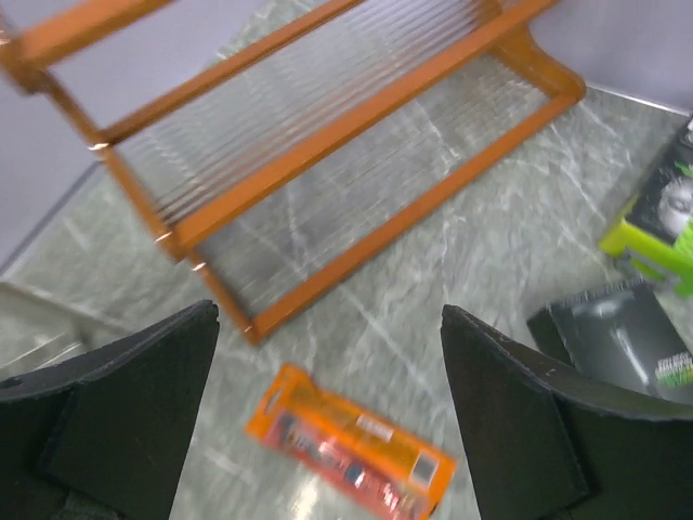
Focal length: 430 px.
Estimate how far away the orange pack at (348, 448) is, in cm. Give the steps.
Real span ≈ 18.2 cm
Endpoints: (263, 398), (439, 501)
Span in the image = √((439 − 263)² + (501 − 398)²) = 204 px
Distance = focal length × real span / span in the image = 430 × 18.2 / 204 = 38.4 cm
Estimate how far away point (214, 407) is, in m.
0.410
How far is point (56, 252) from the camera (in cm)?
49.2
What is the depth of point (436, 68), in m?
0.361
